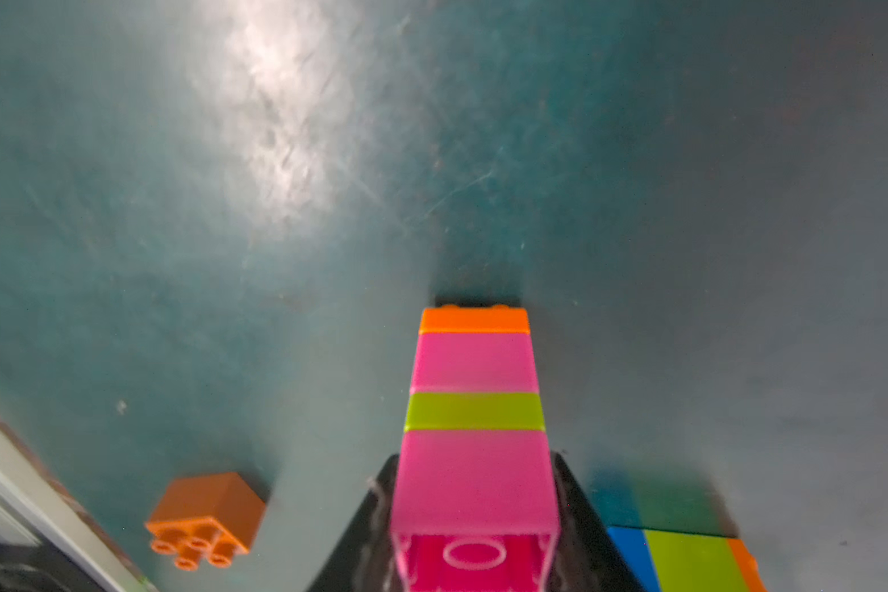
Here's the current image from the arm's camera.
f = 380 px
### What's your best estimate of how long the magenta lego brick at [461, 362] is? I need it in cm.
3.1 cm.

